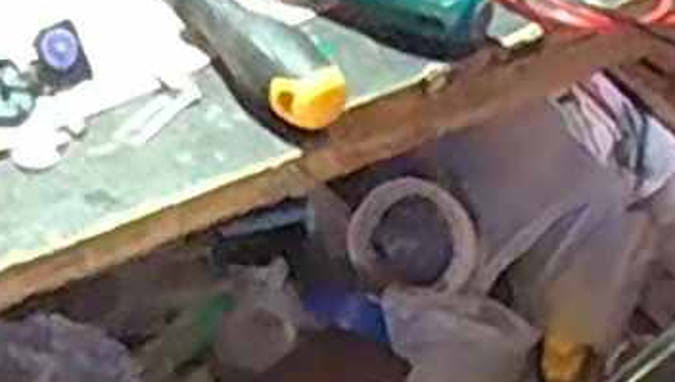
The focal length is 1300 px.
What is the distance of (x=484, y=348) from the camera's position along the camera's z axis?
58.4 centimetres

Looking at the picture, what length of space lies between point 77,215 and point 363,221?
0.212 metres

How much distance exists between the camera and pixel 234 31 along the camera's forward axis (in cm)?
49.3

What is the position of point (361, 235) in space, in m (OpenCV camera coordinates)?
(0.011, 0.021, 0.630)

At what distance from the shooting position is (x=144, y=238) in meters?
0.450

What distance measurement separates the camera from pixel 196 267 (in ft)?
1.969

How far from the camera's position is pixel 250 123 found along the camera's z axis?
0.481 meters

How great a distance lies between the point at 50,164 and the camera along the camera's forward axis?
1.533ft

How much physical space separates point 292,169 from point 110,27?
0.110m

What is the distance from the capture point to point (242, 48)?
48.4 centimetres

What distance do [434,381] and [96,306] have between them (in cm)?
15.5

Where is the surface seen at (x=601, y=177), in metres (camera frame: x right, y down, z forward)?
(0.124, -0.006, 0.622)

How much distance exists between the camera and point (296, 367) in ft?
2.004

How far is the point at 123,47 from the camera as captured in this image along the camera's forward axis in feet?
1.694

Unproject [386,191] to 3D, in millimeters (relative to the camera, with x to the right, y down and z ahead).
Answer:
(23, 0, 621)
